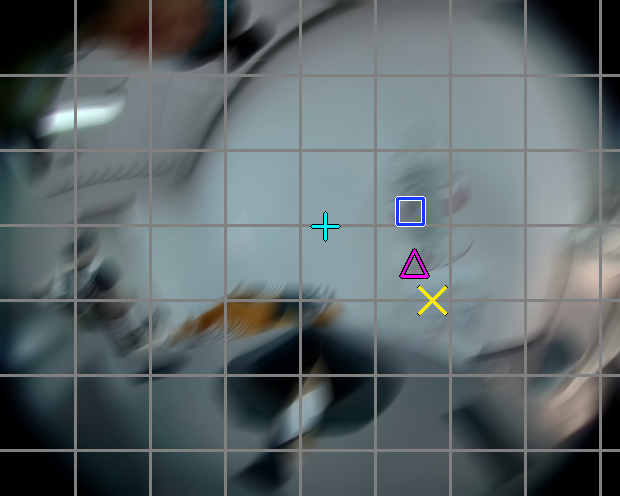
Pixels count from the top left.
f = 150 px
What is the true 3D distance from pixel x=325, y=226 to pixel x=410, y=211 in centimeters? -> About 51.0 centimeters
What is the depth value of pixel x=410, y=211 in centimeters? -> About 45.1 centimeters
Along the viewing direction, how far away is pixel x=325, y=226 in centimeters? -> About 88.9 centimeters
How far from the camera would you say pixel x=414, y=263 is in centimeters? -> About 56.3 centimeters
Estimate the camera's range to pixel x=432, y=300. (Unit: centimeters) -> About 40.8 centimeters
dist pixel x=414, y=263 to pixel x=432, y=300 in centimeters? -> About 19.4 centimeters
